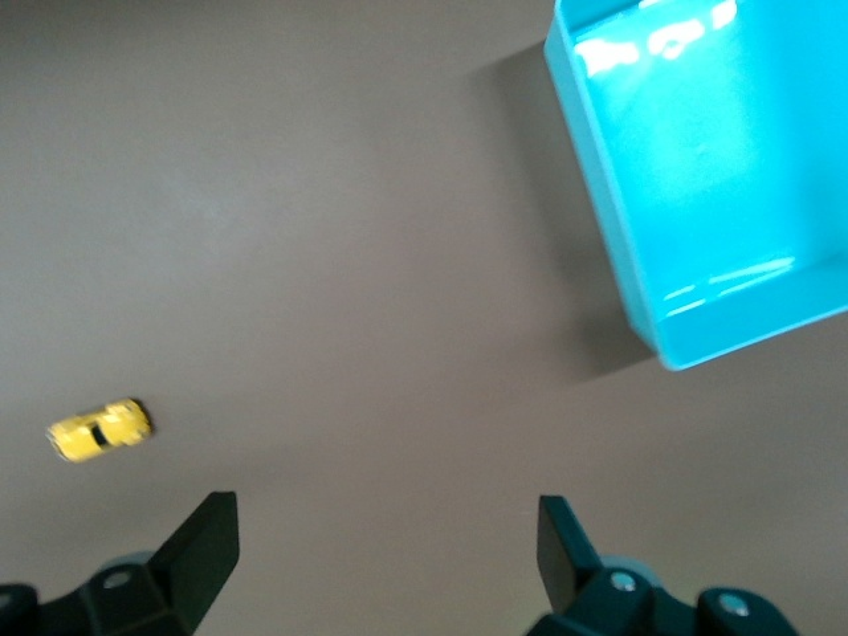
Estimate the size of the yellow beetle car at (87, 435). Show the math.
True span ≈ 9.8 cm
Endpoints: (55, 446), (145, 416)
Apparent span = sqrt((145 - 55)^2 + (446 - 416)^2) = 95 px
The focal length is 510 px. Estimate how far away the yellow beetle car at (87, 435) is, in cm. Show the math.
Depth = focal length * true span / apparent span = 510 * 9.8 / 95 = 52.6 cm
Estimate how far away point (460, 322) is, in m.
0.54
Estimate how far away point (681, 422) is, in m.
0.56
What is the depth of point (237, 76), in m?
0.49
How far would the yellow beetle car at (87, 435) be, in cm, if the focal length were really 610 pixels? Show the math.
Depth = focal length * true span / apparent span = 610 * 9.8 / 95 = 62.9 cm
